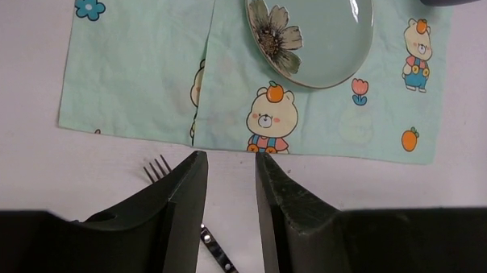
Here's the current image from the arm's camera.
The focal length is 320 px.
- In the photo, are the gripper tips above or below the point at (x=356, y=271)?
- above
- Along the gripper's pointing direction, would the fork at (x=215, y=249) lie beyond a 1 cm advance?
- yes
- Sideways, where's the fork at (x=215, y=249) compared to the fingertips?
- left 2.3 cm
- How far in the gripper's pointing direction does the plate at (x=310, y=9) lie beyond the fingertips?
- 28.5 cm
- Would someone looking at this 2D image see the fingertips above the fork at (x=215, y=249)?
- yes
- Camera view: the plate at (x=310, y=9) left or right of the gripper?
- right
